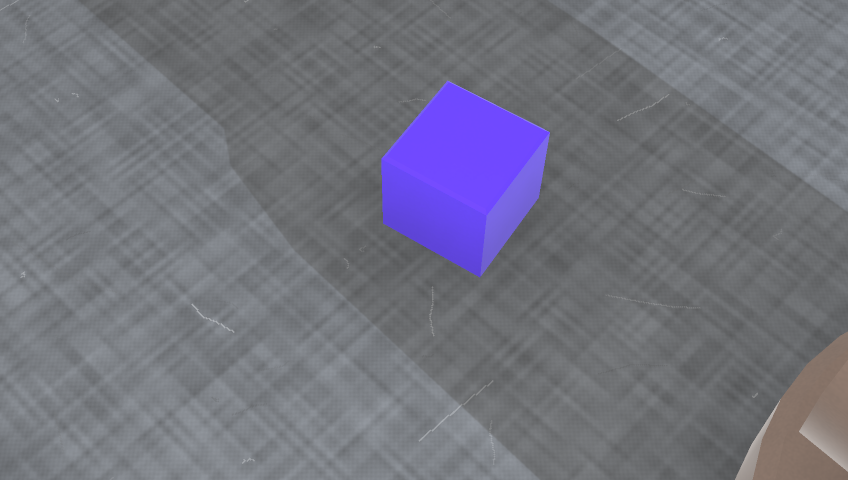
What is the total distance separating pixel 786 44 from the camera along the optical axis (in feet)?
1.204

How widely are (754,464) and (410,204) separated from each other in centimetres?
11.1

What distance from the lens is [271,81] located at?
0.356 m

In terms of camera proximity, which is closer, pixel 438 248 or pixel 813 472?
pixel 813 472

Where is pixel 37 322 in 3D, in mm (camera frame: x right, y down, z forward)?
(-104, 22, 309)

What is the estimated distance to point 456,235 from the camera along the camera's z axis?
0.308 m

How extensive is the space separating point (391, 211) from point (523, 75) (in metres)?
0.071

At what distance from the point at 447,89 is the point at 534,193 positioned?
39mm

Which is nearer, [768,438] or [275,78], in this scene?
[768,438]

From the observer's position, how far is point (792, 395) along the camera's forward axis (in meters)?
0.264

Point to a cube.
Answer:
(463, 177)

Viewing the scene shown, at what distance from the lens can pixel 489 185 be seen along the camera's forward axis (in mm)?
295

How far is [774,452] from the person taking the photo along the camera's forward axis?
0.255 m

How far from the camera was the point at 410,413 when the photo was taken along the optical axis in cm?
29.6

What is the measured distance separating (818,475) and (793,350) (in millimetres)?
62

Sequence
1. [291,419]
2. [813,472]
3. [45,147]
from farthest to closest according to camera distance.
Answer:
[45,147] > [291,419] > [813,472]

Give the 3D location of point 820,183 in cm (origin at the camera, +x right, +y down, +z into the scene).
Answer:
(11.6, -1.7, 33.7)

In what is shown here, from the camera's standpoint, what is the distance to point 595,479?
0.287 m
